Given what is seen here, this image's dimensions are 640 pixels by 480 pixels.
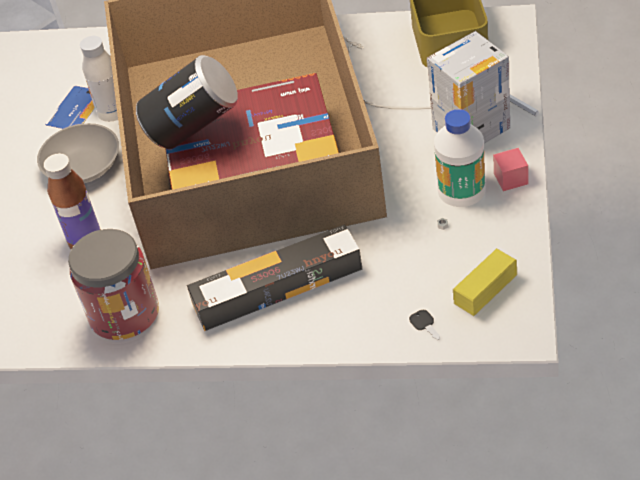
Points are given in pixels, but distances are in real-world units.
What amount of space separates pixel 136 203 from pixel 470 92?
16.98 inches

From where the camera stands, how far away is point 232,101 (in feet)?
5.184

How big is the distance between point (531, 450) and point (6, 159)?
0.934 metres

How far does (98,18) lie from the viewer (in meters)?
2.976

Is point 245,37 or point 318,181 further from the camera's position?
point 245,37

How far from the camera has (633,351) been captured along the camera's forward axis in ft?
7.129

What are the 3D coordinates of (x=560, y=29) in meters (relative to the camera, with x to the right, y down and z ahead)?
(0.510, -0.446, 2.752)

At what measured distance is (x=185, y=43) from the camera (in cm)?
185.4

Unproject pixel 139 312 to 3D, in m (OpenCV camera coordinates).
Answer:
(-0.209, 0.084, 1.504)

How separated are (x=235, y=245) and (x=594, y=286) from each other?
0.900 meters

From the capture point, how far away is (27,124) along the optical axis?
181.3cm

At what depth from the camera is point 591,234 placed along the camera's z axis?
2.357m

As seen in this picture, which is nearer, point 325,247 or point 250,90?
point 325,247

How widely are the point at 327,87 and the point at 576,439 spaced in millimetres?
722

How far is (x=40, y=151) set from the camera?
1728 millimetres

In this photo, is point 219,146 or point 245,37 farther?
point 245,37

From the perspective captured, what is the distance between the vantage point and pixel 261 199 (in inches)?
60.96

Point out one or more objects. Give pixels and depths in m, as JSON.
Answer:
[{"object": "bottle", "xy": [99, 77], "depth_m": 1.737}, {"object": "block", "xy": [511, 169], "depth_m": 1.593}]
